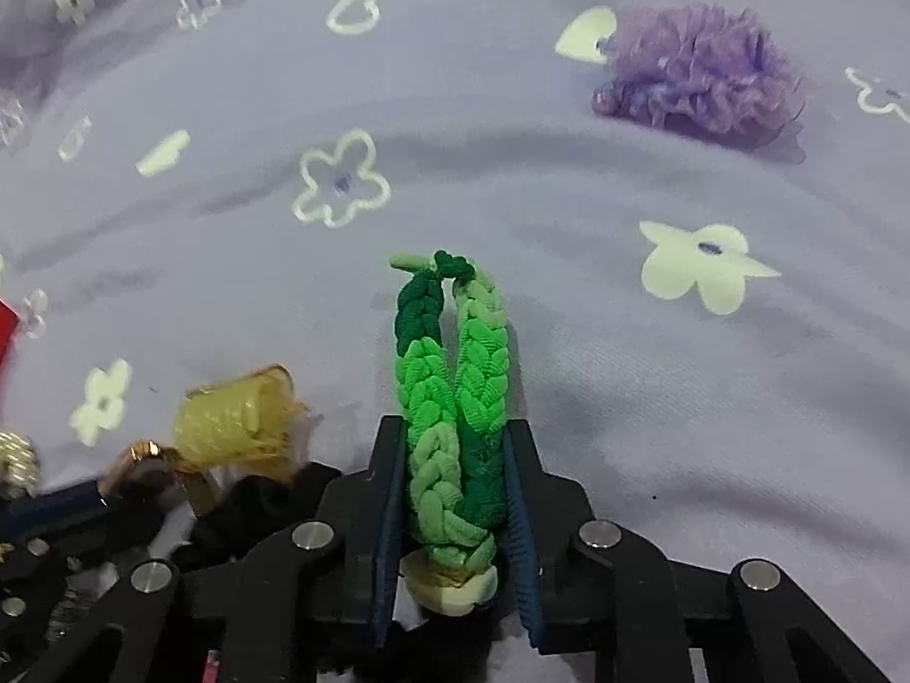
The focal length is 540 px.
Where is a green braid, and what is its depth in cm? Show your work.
Pixel: (454, 422)
Endpoints: (404, 415), (505, 410)
Span in pixels = √((505 - 404)² + (415 - 410)²) = 101 px
True span ≈ 2.3 cm
Depth = focal length × true span / span in pixels = 540 × 2.3 / 101 = 12.3 cm
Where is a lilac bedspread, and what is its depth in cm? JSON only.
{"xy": [265, 17], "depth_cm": 30.9}
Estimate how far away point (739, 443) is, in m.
0.114
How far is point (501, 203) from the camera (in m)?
0.183
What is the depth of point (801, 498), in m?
0.102
